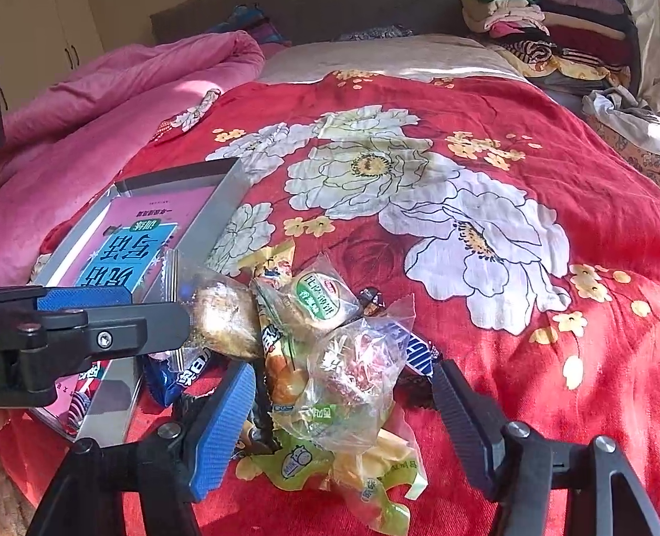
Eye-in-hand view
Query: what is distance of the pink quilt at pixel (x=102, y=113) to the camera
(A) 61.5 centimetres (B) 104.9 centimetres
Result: A
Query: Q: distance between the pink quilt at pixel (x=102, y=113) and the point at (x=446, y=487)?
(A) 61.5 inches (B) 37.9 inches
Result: B
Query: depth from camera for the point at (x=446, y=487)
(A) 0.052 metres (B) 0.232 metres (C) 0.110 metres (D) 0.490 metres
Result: C
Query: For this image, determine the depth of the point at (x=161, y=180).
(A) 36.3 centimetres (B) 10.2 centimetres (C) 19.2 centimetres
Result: A
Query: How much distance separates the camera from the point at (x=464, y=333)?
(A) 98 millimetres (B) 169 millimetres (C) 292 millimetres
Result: B
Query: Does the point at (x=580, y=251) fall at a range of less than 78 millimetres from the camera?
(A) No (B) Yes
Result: A
